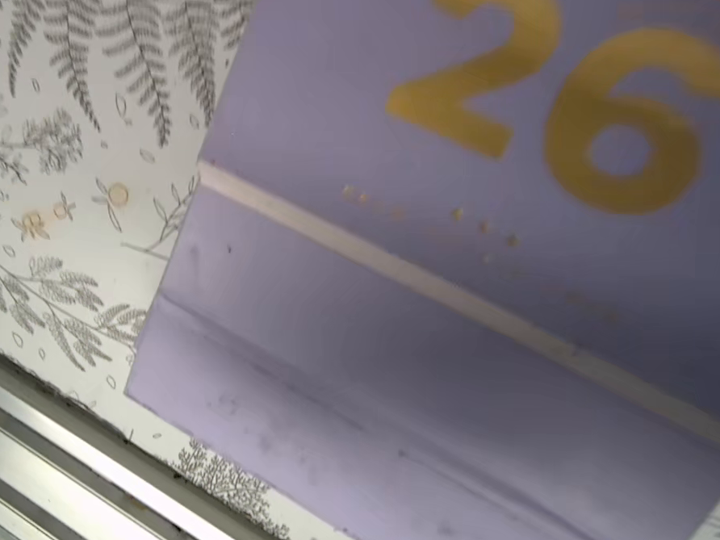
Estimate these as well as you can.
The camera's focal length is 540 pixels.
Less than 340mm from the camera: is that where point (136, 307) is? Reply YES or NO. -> YES
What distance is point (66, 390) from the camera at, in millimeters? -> 209mm
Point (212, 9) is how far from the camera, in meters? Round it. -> 0.20m
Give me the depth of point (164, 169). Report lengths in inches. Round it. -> 8in
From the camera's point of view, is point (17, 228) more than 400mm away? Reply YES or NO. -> NO
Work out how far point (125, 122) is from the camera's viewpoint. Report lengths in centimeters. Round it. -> 20cm
